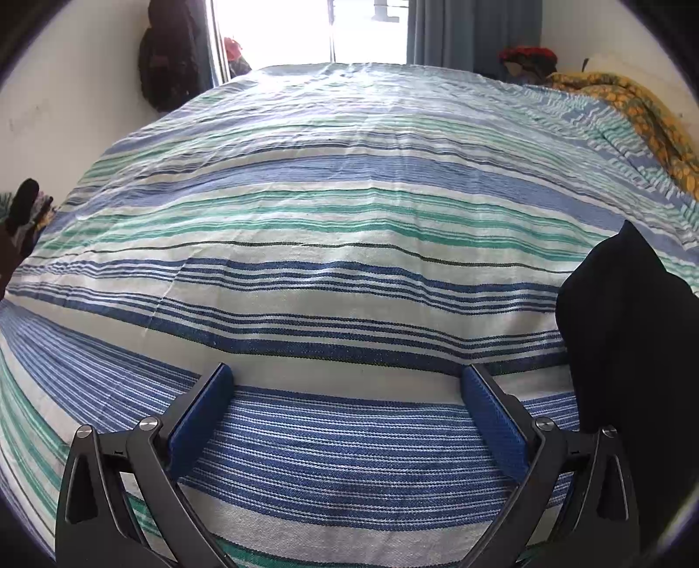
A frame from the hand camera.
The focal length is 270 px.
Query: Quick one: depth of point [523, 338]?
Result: 10.9 cm
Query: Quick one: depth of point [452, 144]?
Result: 27.1 cm
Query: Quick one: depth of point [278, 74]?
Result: 93.4 cm
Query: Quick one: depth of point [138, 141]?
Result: 41.4 cm
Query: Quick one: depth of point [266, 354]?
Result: 11.2 cm
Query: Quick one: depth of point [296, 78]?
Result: 80.4 cm
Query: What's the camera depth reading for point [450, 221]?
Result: 16.7 cm
